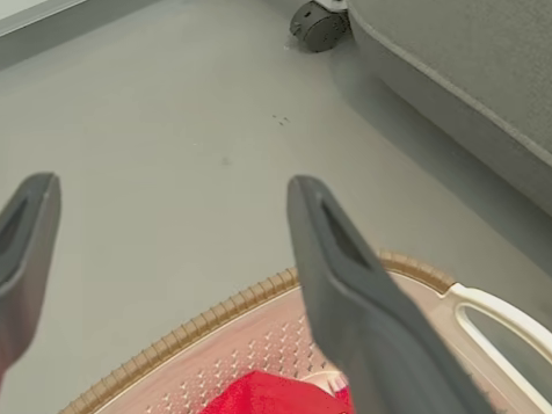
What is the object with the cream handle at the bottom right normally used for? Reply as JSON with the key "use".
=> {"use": "holding and carrying things"}
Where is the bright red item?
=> In the basket
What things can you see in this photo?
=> I can see a pink basket with a tan rim, something red, a grey floor, a dark caster wheel, part of a grey piece of furniture and two grey gripper fingers.
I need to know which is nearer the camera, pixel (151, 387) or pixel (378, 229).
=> pixel (151, 387)
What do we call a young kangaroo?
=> A joey
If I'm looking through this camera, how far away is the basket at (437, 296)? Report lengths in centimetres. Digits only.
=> 34.4
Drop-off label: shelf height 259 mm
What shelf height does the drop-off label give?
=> The label gives a shelf height of 259 mm.
